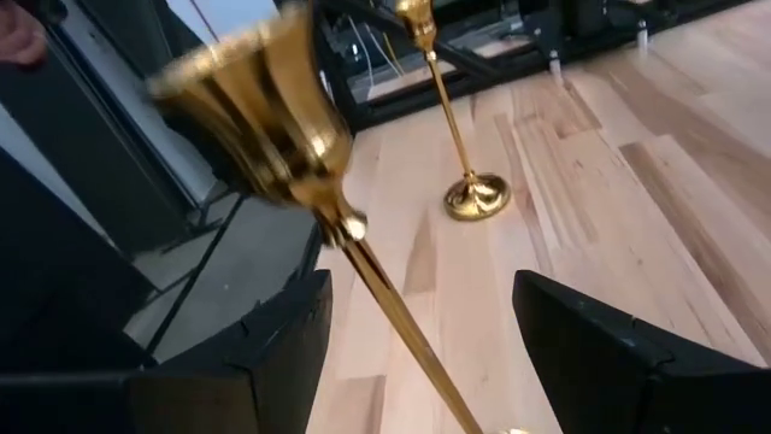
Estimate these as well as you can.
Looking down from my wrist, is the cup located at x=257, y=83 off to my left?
Yes
